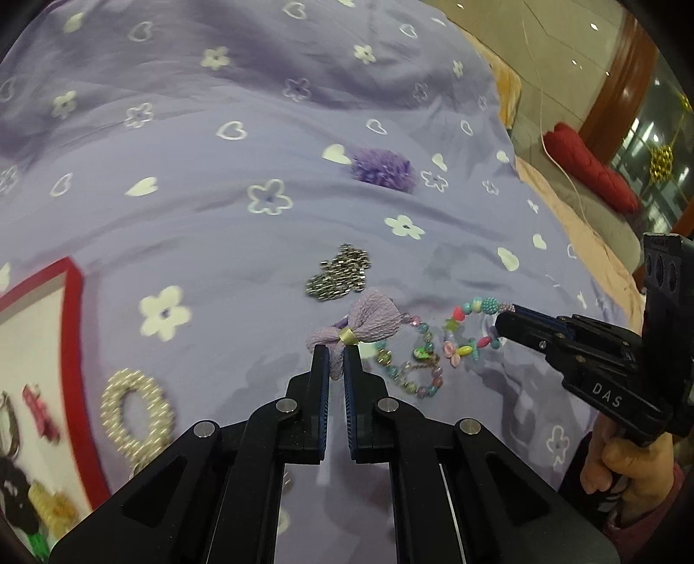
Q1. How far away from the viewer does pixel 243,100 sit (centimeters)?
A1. 30.8

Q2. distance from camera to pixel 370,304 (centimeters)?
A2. 14.5

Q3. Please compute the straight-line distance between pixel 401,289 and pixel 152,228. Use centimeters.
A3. 23.2

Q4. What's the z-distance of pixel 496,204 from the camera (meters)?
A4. 0.448

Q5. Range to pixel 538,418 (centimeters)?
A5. 17.3

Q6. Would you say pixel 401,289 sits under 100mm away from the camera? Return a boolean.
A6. False

